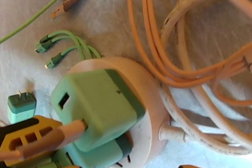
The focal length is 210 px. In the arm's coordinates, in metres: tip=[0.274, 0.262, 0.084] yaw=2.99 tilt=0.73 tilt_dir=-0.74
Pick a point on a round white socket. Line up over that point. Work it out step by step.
Round white socket: at (145, 99)
Spot straight below the gripper: (184, 126)
Gap right in the image ≈ -0.023 m
Gap up in the image ≈ 0.021 m
Image right, in the arm's axes = (cos(yaw), sin(yaw)) = (cos(2.99), sin(2.99)) = (-0.989, 0.151)
Image up, in the arm's axes = (-sin(yaw), cos(yaw)) = (-0.151, -0.989)
Move = gap right × image right + gap up × image up = -0.023 × (-0.989, 0.151) + 0.021 × (-0.151, -0.989) = (0.020, -0.024) m
Target = tip + move = (0.274, 0.262) + (0.020, -0.024) = (0.294, 0.238) m
Distance to move = √(0.020² + (-0.024)²) = 0.031 m
Lined up already (within 0.02 m)? 0.031 ≥ 0.02, so no
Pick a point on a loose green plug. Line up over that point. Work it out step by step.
Loose green plug: at (21, 106)
Spot straight below the gripper: (184, 126)
Gap right in the image ≈ -0.233 m
Gap up in the image ≈ -0.029 m (measured parallel to the ground, though from here the point appears above the landing spot)
Image right, in the arm's axes = (cos(yaw), sin(yaw)) = (cos(2.99), sin(2.99)) = (-0.989, 0.151)
Image up, in the arm's axes = (-sin(yaw), cos(yaw)) = (-0.151, -0.989)
Move = gap right × image right + gap up × image up = -0.233 × (-0.989, 0.151) + (-0.029) × (-0.151, -0.989) = (0.235, -0.007) m
Target = tip + move = (0.274, 0.262) + (0.235, -0.007) = (0.509, 0.255) m
Distance to move = √(0.235² + (-0.007)²) = 0.235 m
Lined up already (within 0.02 m)? 0.235 ≥ 0.02, so no
